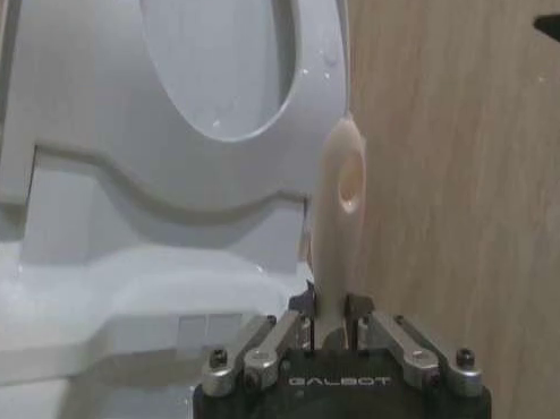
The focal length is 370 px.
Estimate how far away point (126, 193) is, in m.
0.366
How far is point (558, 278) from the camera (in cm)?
57.6
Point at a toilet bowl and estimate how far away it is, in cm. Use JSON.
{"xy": [129, 215], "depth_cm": 37.2}
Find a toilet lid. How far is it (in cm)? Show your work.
Pixel: (178, 59)
Endpoints: (5, 62), (345, 62)
Size in pixels = 345 - 5 = 340 px
Real size ~ 37.5 cm
Distance = focal length * real size / size in pixels = 370 * 37.5 / 340 = 40.8 cm
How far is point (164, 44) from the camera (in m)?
0.430
